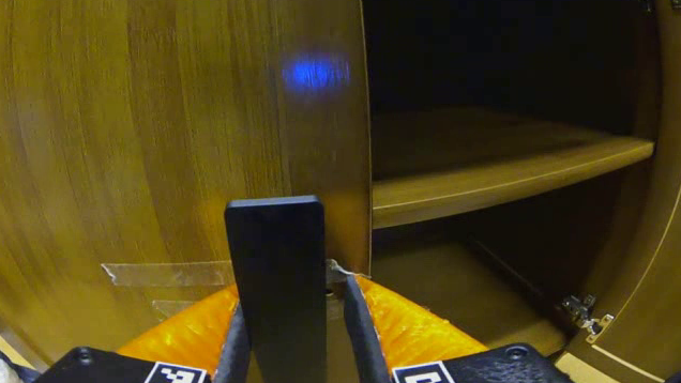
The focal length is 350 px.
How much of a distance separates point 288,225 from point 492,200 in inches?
3.73

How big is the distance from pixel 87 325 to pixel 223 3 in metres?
0.212

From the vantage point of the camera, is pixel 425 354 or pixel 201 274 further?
pixel 201 274

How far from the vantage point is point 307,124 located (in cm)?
12.3

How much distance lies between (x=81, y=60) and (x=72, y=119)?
2.8 cm

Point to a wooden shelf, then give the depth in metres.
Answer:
(494, 155), 0.192 metres

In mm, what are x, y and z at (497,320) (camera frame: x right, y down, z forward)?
(195, 191, 372)

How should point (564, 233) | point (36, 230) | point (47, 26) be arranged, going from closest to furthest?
point (47, 26)
point (36, 230)
point (564, 233)

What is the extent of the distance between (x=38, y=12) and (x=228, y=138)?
107mm

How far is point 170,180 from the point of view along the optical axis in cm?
12.4

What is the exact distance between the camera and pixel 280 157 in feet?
0.421

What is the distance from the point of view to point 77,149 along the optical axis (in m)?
0.110

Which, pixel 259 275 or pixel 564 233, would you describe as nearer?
pixel 259 275

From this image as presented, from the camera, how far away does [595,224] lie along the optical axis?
0.896 feet

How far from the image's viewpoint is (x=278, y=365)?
13.3cm

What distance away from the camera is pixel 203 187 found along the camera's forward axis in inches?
5.03

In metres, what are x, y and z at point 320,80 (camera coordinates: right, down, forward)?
(-0.007, -0.045, 0.116)

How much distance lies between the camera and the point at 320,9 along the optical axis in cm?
10.4
